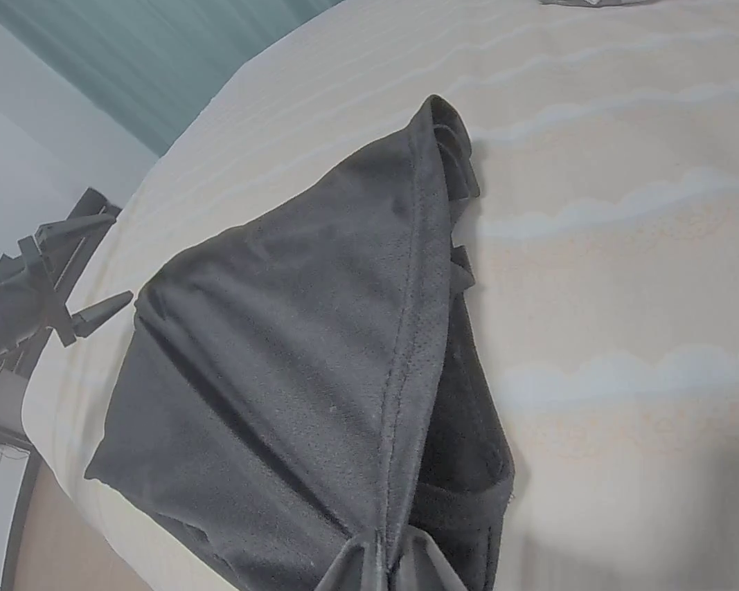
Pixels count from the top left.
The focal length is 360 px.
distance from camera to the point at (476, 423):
11 cm.
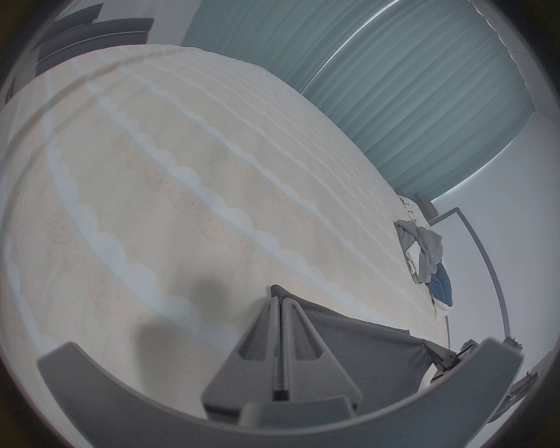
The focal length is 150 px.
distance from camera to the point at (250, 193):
14 cm.
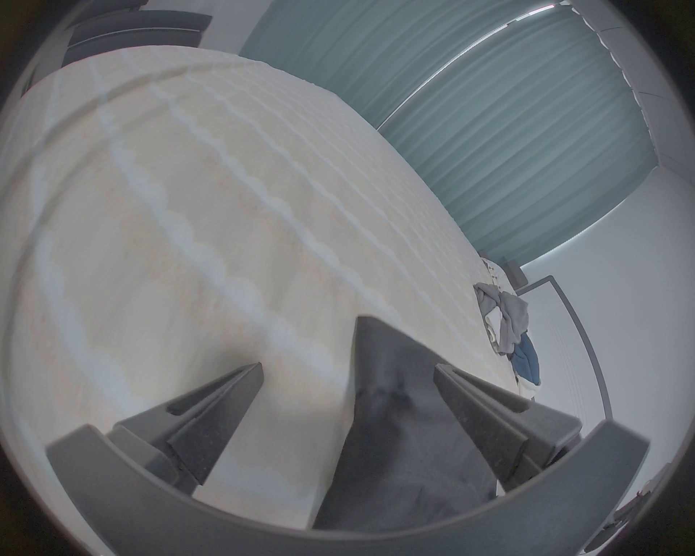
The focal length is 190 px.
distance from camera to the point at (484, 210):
123 cm.
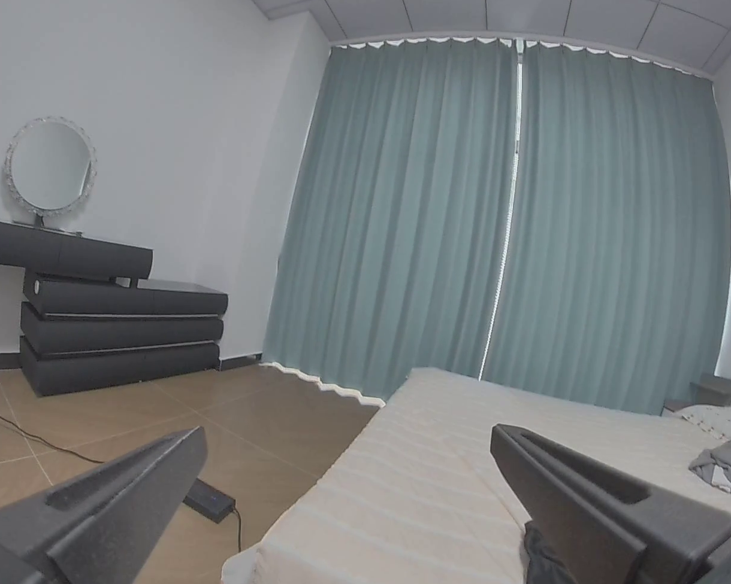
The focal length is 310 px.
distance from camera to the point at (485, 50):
194 cm.
